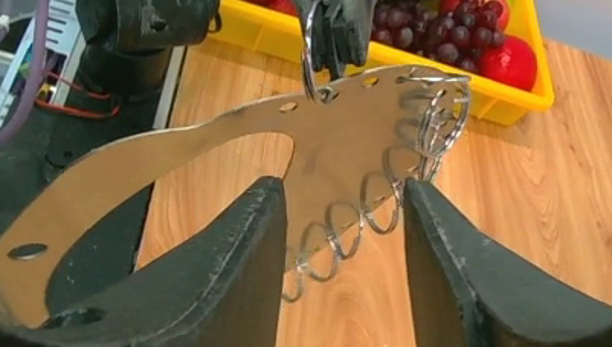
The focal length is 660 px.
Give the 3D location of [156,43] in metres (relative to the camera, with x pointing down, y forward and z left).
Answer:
(-0.091, 0.460, 0.104)

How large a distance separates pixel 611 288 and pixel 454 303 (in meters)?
0.628

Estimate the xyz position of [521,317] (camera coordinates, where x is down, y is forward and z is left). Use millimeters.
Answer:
(16, 72, -24)

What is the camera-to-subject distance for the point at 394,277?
558 mm

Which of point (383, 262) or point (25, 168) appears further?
point (383, 262)

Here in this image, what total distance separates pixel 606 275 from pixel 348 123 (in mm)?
582

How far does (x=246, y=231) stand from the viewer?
0.366 ft

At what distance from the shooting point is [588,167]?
720 mm

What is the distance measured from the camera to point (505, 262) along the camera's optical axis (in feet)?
0.314

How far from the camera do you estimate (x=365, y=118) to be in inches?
5.89

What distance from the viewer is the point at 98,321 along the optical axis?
0.248 ft

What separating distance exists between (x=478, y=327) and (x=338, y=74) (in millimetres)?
81

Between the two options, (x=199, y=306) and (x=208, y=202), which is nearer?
(x=199, y=306)

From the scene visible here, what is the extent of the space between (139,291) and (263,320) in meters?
0.032

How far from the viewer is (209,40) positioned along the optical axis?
0.624 metres

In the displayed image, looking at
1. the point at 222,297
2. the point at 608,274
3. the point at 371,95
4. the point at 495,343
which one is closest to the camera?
the point at 495,343

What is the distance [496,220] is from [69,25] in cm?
43.2

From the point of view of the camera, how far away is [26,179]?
0.489 m

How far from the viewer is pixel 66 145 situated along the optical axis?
51.0 cm

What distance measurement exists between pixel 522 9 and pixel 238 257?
2.352 ft

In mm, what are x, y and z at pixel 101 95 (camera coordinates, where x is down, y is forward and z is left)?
(-64, 539, 164)

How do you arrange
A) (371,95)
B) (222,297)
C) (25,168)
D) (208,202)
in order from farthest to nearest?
(208,202), (25,168), (371,95), (222,297)

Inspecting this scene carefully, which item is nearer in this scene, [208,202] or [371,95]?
[371,95]
